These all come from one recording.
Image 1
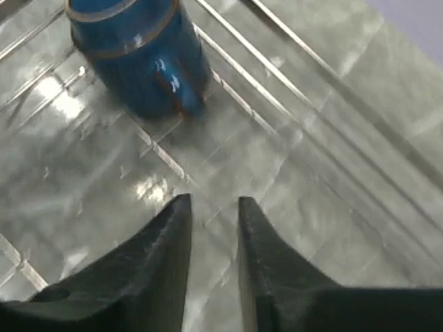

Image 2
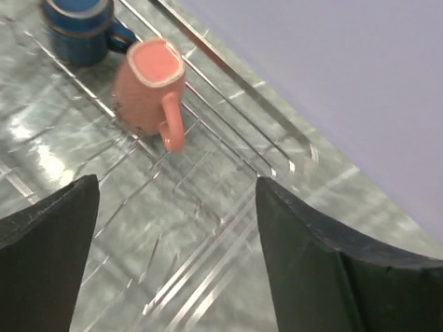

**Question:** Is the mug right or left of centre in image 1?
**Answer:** Left

